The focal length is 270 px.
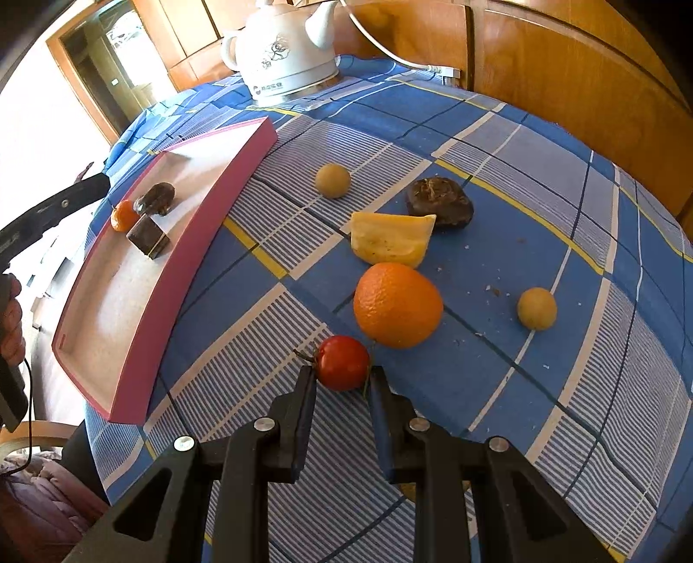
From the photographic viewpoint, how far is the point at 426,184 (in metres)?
0.154

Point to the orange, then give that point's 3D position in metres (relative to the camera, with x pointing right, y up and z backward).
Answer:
(397, 304), at (0.024, -0.001, -0.109)

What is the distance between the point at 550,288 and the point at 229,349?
0.203 meters

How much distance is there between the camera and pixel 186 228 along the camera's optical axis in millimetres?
158

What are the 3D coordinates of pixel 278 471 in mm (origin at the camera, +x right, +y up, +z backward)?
(-18, -50, -65)

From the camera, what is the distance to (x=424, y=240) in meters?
0.129

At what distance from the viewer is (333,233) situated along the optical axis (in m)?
0.174

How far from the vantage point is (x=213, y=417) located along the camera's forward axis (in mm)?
130

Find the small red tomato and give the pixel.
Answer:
[343, 362]

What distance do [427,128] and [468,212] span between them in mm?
137

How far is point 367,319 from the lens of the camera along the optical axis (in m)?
0.116

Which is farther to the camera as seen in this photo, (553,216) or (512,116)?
(512,116)

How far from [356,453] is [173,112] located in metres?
0.945

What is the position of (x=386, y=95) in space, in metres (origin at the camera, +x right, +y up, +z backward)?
(0.058, 0.263, -0.260)

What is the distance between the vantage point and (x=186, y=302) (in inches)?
6.63

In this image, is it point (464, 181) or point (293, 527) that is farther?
point (464, 181)

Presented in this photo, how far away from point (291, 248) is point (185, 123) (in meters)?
0.456

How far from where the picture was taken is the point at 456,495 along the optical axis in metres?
0.048

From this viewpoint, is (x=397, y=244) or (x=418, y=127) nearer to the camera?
(x=397, y=244)
